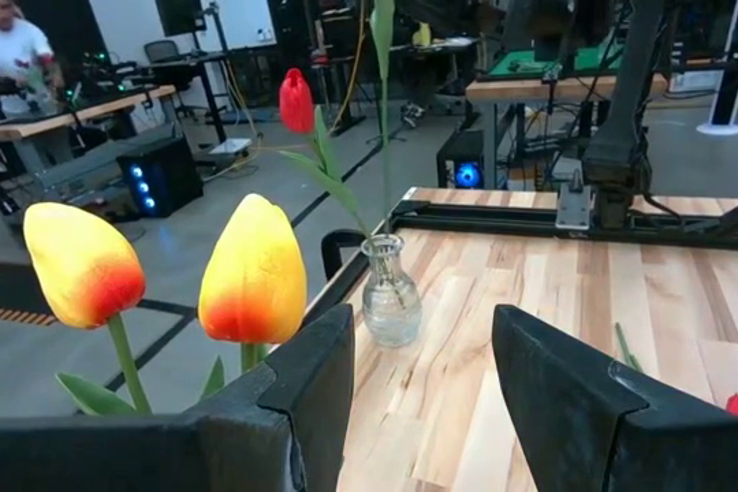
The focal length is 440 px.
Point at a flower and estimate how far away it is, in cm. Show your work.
Location: (85, 260)
Edge pixels: (54, 202), (110, 316)
Apparent size = sqrt((110 - 54)^2 + (316 - 202)^2) = 127 px
Real size ≈ 4.4 cm
Depth = focal length * real size / apparent size = 440 * 4.4 / 127 = 15.2 cm
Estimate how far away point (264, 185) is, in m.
3.691
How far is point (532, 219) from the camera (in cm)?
77.6
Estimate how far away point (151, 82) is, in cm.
352.2
